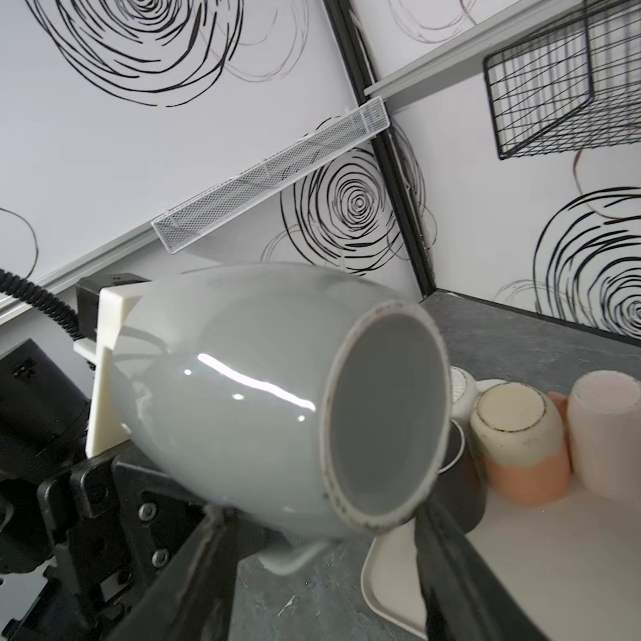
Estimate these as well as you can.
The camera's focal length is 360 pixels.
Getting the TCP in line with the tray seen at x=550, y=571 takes 212 millimetres to the right and 266 millimetres down.
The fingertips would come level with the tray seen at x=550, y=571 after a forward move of 137 millimetres.
